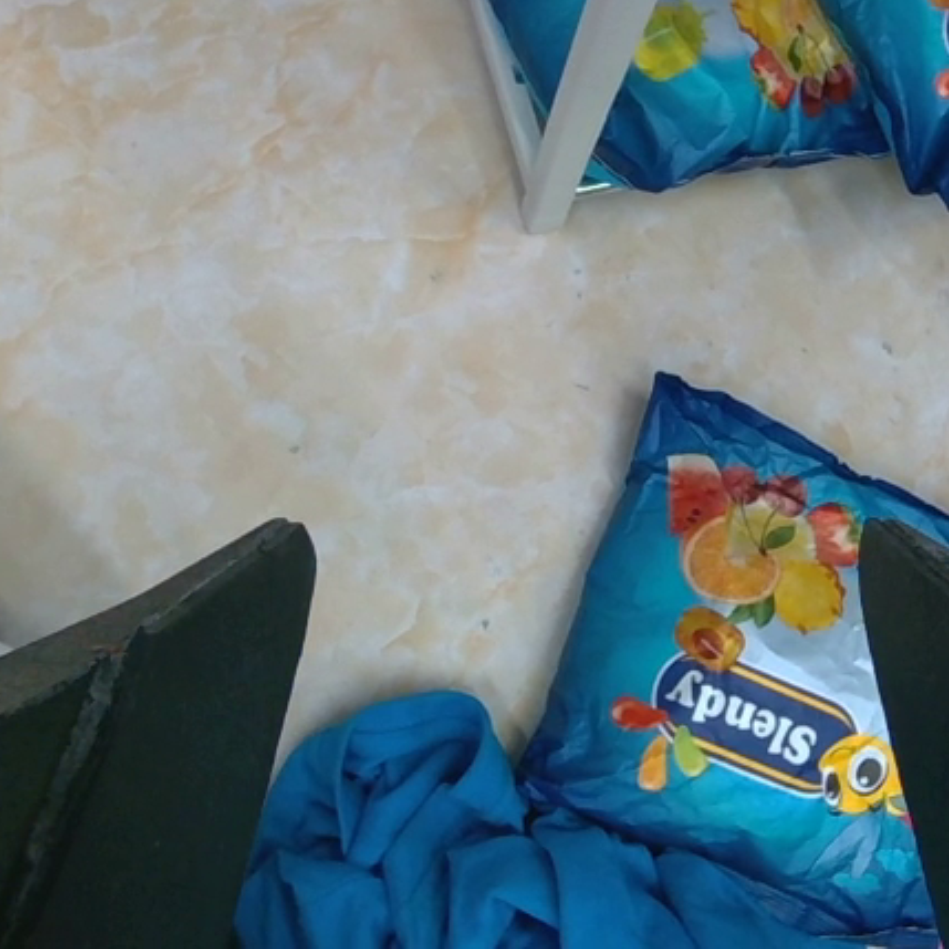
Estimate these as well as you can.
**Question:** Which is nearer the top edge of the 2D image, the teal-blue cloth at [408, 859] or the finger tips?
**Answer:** The finger tips are closer to the top edge than the teal-blue cloth at [408, 859].

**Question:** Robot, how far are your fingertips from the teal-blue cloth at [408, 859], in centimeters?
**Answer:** The straight-line distance between the gripper tips and the teal-blue cloth at [408, 859] is 25.0 centimeters.

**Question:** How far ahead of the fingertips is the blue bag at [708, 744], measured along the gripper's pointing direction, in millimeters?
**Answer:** Depth-wise, along the approach, the blue bag at [708, 744] lies in front of the fingers by 59 millimeters.

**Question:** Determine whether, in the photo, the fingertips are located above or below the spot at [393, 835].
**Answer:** The fingertips appear above the spot at [393, 835] in the photo.

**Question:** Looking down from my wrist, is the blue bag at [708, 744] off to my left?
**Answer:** no

